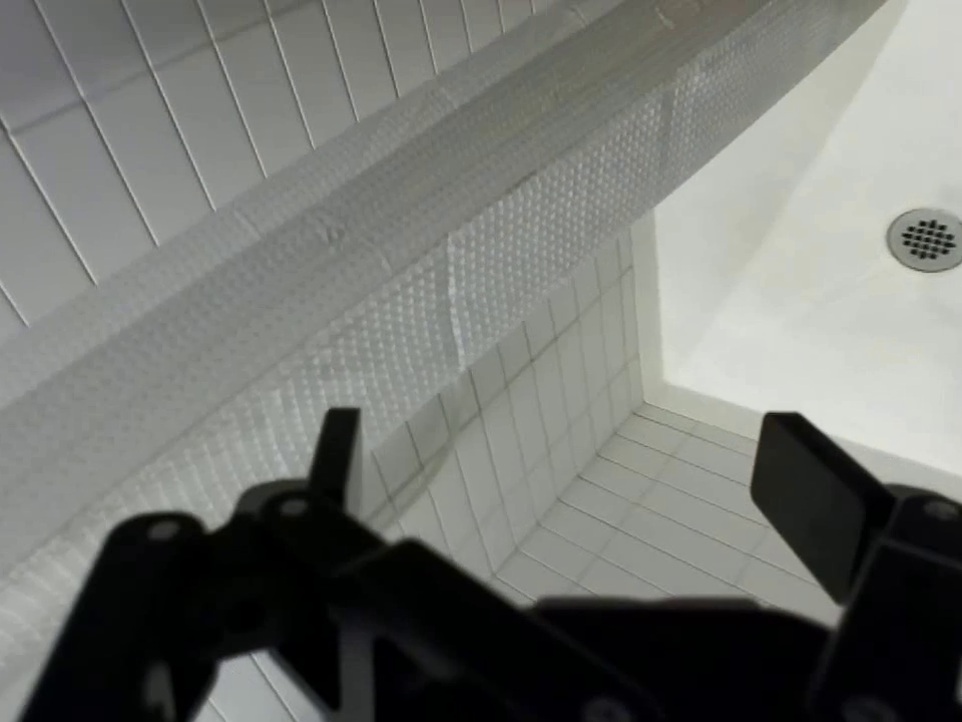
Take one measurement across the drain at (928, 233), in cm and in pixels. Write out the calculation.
Physical size ≈ 10.6 cm
Opposite edges: (928, 209), (928, 272)
Size in the image = 272 - 209 = 63 px
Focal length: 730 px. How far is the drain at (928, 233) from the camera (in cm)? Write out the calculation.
Depth = focal length · physical size / size in the image = 730 · 10.6 / 63 = 122.8 cm
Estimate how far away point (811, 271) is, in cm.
134.4
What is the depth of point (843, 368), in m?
1.417
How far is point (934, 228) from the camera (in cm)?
115.8
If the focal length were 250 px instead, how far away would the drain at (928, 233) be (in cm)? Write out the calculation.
Depth = focal length · physical size / size in the image = 250 · 10.6 / 63 = 42.1 cm
